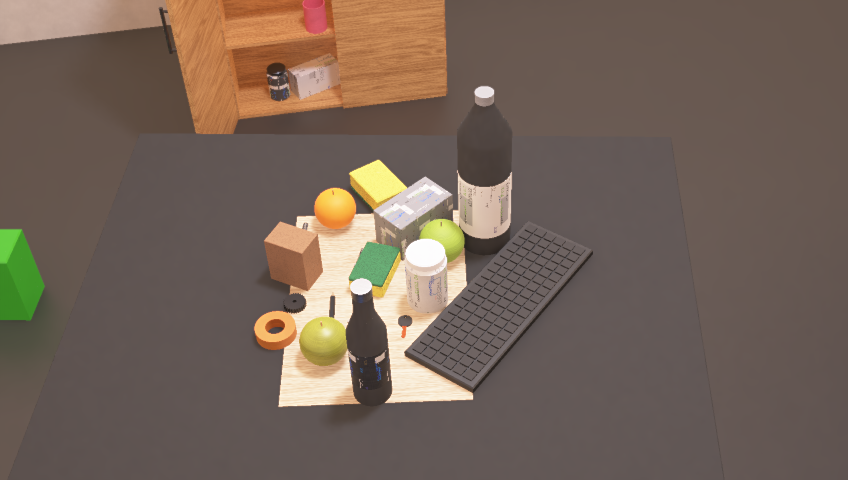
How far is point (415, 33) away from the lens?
11.723 feet

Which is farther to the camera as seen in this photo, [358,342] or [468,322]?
[468,322]

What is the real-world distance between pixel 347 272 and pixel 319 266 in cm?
5.0

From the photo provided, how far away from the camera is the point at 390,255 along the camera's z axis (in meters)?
1.862

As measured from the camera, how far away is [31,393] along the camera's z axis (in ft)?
9.574

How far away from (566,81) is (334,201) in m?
2.045

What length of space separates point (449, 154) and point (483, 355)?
0.507 m

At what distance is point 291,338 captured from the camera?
5.801ft

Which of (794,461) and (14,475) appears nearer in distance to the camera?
(14,475)

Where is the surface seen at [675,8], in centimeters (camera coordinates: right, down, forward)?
(92.3, -84.9, 409.2)

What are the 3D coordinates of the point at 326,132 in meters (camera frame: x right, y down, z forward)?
(-0.319, -0.352, 3.651)

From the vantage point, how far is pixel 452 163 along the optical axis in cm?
207.5

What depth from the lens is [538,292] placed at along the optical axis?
1.809 metres

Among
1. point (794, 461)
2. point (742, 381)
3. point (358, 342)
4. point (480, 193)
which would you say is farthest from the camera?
point (742, 381)

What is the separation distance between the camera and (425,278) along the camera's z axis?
5.717ft

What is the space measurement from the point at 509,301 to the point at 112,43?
2.733 meters

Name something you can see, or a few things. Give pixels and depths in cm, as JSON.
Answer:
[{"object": "box", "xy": [294, 256], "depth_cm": 180.5}]

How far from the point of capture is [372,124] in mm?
3672
